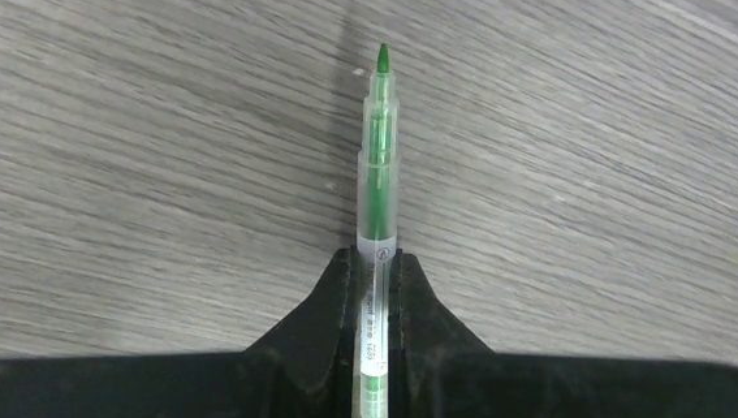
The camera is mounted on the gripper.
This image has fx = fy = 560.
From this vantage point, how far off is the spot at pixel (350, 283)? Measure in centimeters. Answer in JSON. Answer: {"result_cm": 11.7}
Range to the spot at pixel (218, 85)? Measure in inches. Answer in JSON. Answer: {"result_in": 5.0}
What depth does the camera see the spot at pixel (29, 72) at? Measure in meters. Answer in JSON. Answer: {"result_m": 0.120}
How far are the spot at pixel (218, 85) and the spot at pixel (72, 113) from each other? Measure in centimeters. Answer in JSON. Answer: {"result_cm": 3.3}
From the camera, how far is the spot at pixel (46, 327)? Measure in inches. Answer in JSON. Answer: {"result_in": 6.0}
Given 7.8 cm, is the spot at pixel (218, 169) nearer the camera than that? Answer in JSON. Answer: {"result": false}
